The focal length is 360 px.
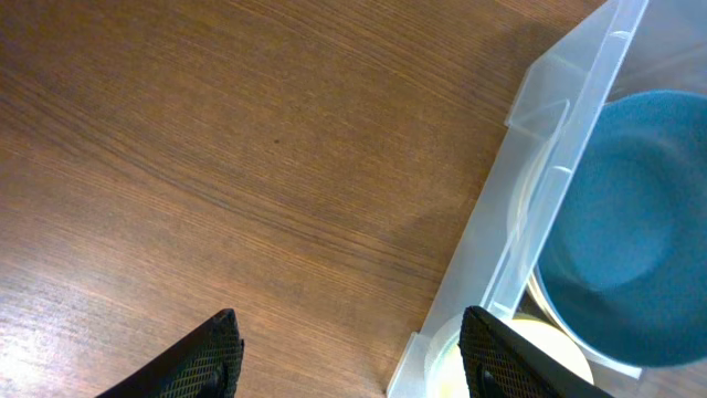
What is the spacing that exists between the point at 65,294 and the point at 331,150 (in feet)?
0.823

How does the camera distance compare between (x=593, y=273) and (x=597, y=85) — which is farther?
(x=593, y=273)

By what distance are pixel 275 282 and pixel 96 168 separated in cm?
17.6

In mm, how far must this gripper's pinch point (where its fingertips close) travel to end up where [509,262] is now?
134

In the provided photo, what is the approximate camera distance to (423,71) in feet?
1.054

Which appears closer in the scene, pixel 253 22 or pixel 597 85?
pixel 597 85

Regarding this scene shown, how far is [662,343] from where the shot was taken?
274 mm

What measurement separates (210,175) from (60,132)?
4.95 inches

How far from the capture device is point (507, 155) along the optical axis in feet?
1.014

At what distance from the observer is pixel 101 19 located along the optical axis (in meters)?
0.295

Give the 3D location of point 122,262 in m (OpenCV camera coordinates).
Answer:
(-0.194, 0.052, 0.297)

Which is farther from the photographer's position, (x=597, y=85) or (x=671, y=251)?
(x=671, y=251)

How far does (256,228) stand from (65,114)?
0.596 ft

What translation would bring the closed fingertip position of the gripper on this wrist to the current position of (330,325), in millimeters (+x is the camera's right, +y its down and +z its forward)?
(-20, 77, 219)

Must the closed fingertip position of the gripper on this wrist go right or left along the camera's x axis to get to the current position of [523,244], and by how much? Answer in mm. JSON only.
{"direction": "right", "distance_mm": 94}

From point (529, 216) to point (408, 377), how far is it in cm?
19.9

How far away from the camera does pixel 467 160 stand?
12.83 inches

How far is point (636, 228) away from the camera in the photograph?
31.2 cm

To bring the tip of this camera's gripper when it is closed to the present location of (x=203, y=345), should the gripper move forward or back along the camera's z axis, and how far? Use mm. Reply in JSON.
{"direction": "back", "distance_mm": 22}

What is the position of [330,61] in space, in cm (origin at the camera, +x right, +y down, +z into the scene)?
(-2.1, -12.1, 31.3)

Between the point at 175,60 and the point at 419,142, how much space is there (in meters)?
0.220

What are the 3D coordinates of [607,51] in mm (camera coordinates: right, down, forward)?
(139, -82, 195)

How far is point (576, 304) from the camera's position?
0.967 ft

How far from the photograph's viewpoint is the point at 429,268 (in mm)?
323

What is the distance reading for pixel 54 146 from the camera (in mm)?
292
